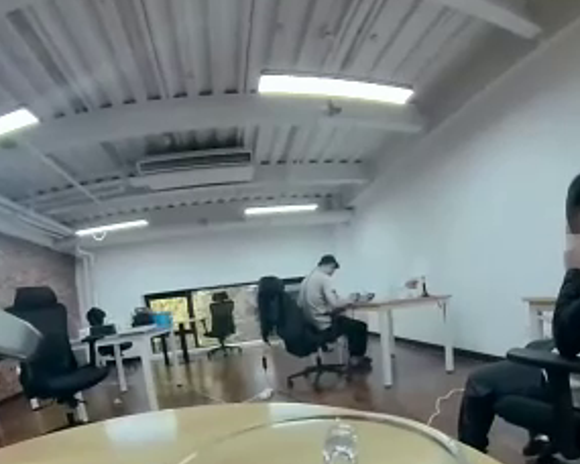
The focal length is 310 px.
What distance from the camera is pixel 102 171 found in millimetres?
3818

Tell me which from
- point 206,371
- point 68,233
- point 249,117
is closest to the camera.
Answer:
point 249,117

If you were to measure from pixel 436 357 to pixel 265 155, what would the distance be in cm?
326.7

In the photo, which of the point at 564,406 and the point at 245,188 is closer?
the point at 564,406

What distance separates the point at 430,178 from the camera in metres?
3.287

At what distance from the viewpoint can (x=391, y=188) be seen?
13.370 ft

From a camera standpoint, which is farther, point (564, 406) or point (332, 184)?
point (332, 184)

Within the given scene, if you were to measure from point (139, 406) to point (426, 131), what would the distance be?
3.907 m

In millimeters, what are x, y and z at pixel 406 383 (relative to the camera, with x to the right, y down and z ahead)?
(956, 1199, 2189)

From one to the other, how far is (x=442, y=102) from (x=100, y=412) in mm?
4295

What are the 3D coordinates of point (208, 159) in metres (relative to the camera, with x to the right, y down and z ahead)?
(-0.916, -0.838, 3.602)

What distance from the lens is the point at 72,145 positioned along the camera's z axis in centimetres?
269.7

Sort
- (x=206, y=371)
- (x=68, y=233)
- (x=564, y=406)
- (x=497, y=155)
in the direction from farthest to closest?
(x=68, y=233), (x=206, y=371), (x=497, y=155), (x=564, y=406)

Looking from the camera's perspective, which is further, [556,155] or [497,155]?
[497,155]

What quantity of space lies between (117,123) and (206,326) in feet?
10.142

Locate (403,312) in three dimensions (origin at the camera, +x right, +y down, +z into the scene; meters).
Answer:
(1.537, 1.028, 3.880)

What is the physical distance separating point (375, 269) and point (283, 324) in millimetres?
2621

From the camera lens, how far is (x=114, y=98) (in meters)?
2.664

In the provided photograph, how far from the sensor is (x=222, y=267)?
4745 mm

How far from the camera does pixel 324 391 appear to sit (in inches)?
89.58

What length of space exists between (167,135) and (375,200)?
2845mm

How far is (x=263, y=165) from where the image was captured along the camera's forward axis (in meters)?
4.470

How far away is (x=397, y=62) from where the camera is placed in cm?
263.1
